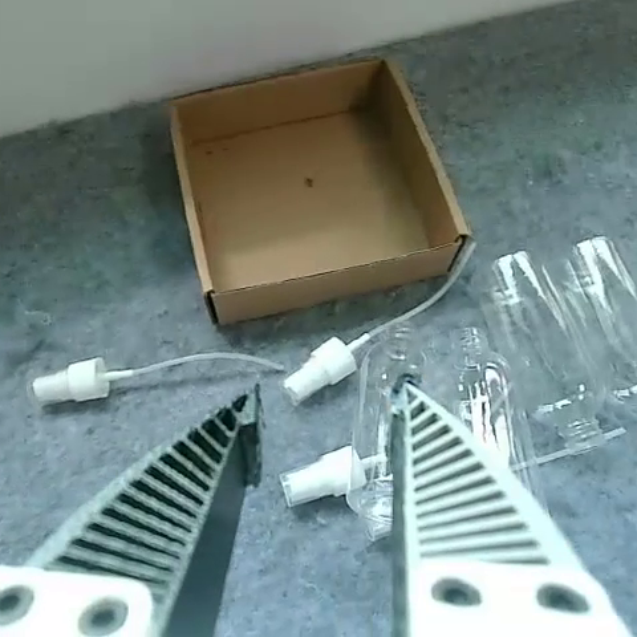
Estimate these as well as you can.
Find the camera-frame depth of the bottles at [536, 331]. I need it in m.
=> 0.353 m, roughly.
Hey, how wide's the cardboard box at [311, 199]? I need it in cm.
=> Something like 15.6 cm.
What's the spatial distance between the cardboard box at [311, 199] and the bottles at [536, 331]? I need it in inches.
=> Around 6.5 in, point to point.
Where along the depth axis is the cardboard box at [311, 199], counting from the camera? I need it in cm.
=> Looks like 41.0 cm.
